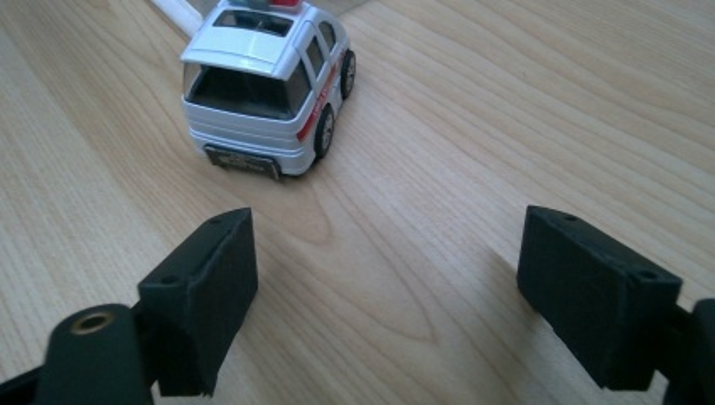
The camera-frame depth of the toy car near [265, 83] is 101 mm.
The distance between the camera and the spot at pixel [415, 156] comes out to 125 mm.
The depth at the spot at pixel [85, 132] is 129 mm.
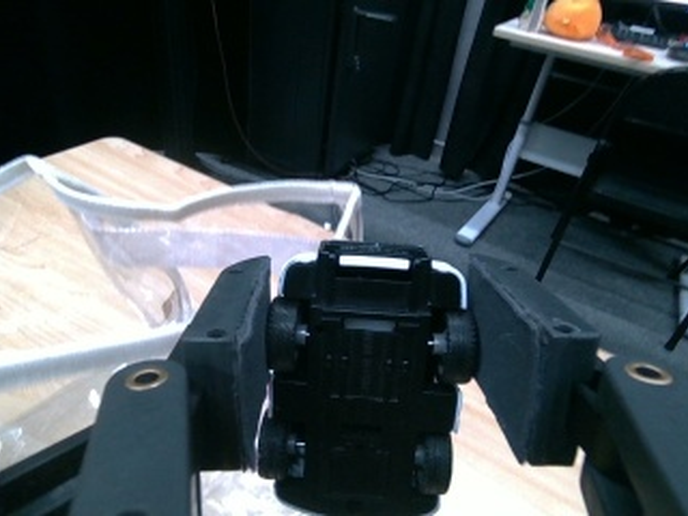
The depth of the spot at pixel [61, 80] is 1252 mm.
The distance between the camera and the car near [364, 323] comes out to 95 mm.
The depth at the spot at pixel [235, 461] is 73 mm.
